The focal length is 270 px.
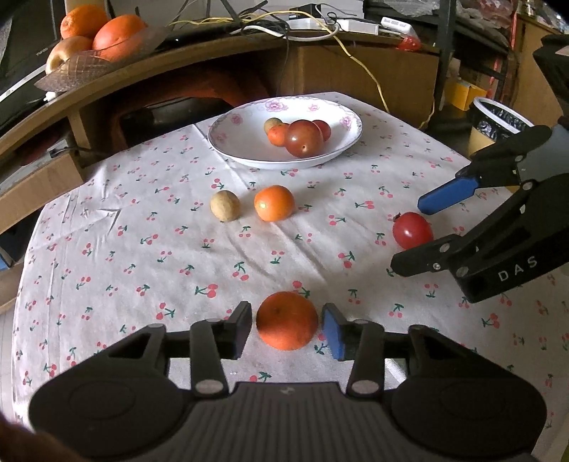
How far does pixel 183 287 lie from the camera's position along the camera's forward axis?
188mm

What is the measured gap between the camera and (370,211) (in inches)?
9.04

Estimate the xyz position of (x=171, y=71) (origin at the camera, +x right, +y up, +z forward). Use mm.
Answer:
(-238, 359, 420)

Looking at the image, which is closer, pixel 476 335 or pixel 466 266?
pixel 466 266

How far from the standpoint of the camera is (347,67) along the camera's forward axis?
44.2 cm

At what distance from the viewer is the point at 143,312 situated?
0.569ft

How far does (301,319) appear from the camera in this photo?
0.136m

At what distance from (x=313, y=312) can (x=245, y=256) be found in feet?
0.273

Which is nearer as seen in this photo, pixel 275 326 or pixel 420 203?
pixel 275 326

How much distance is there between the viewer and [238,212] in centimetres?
22.9

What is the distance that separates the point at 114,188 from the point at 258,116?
0.219 meters

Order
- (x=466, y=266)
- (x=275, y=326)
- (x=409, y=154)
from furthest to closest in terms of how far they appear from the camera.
(x=409, y=154) → (x=275, y=326) → (x=466, y=266)

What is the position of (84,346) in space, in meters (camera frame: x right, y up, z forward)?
(-0.156, -0.078, 0.150)

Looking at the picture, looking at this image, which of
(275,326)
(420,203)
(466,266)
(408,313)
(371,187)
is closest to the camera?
(466,266)

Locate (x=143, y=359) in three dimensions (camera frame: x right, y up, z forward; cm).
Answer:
(-4.3, -3.4, 6.6)

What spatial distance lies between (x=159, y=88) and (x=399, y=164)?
43.1cm

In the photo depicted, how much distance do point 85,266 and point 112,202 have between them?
95mm

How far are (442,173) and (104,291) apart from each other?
0.365 m

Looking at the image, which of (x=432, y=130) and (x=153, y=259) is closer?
(x=153, y=259)

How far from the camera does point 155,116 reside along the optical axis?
41.3 cm

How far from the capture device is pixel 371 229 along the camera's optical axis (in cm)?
21.5

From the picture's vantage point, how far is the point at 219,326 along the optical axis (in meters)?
0.105

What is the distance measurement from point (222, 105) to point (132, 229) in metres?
0.331
